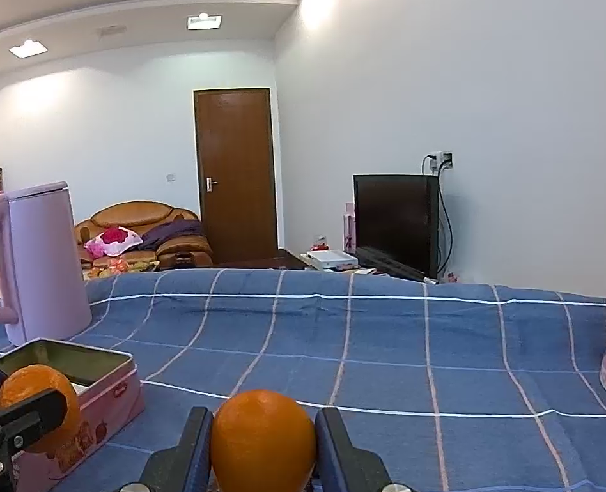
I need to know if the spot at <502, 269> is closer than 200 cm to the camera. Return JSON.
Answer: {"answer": true}
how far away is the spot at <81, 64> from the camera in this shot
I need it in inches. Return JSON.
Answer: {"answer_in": 146.1}
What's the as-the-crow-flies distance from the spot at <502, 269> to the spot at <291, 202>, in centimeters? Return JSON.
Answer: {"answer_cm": 306.1}
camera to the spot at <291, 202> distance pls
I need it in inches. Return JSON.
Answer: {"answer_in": 168.0}
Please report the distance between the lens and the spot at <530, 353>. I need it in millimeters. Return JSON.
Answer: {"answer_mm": 369}
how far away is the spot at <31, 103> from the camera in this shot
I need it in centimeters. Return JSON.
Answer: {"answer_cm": 356.3}
